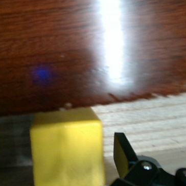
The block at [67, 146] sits 3.4cm from the gripper's fingertips.
